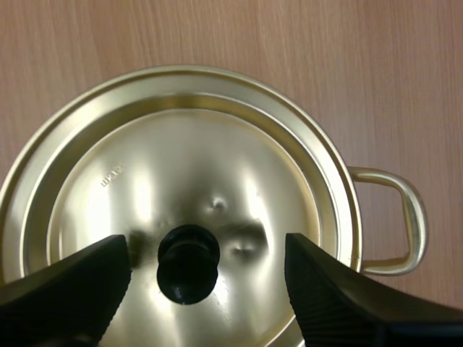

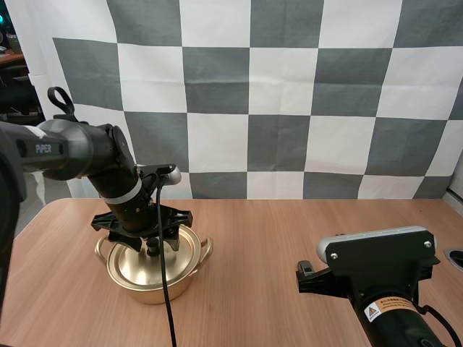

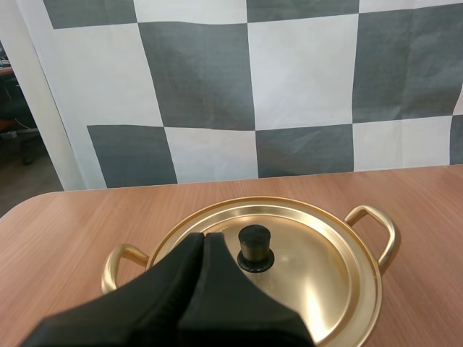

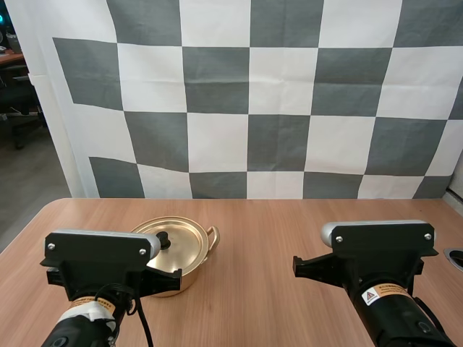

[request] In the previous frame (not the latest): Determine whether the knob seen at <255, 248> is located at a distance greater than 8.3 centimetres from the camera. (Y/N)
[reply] Y
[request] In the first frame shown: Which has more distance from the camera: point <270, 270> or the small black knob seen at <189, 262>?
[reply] Point <270, 270>
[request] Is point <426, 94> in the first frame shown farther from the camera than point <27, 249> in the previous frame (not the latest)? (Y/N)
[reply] N
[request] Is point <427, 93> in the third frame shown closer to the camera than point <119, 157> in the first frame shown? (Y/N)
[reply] N
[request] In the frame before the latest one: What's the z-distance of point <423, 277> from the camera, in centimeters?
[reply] About 27.0 centimetres
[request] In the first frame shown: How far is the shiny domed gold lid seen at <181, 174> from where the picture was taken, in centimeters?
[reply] About 13.9 centimetres
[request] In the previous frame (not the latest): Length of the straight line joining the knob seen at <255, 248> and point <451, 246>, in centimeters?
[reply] About 24.6 centimetres
